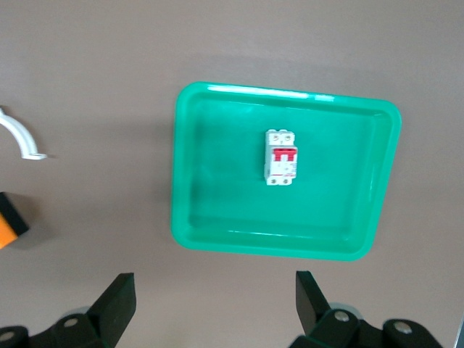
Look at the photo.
Operator: left or right of the jaws: the orange box at [11, 227]
Robot: Left.
Operator: From the fingertips, how far forward (along the gripper axis) is the orange box at [11, 227]?
Robot: 28.2 centimeters.
